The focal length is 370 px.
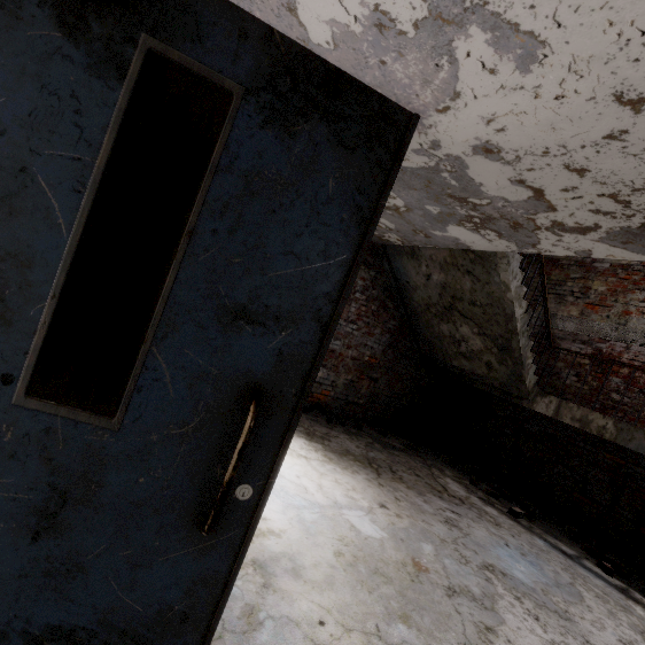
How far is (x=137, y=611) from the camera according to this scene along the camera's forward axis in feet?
3.26

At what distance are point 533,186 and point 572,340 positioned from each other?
563 cm

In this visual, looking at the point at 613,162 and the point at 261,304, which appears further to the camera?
the point at 613,162

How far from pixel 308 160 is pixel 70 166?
0.57m

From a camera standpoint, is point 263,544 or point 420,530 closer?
point 263,544

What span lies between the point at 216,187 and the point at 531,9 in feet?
5.98

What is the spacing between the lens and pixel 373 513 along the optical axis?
3.51m

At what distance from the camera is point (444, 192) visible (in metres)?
3.80

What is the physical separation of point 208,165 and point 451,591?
3293 millimetres

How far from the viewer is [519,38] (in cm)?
193

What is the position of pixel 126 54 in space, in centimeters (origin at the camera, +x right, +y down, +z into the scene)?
(-46, -62, 86)

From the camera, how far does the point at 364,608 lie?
2.19 meters

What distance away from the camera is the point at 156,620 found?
101cm

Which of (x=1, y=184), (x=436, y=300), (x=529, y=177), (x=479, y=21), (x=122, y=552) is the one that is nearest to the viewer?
(x=1, y=184)

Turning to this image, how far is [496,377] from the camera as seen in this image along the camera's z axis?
648 centimetres

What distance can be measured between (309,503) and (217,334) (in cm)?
274

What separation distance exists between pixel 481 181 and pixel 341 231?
285cm

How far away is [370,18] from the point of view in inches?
83.9

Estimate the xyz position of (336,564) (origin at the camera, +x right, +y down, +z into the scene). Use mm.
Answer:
(97, 1696, 2514)

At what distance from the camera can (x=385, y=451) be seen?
5.81 meters

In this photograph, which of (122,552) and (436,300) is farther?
(436,300)

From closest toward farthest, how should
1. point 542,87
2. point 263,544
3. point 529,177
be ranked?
point 542,87
point 263,544
point 529,177

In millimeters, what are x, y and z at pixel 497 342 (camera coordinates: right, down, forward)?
(2765, 328, 5947)
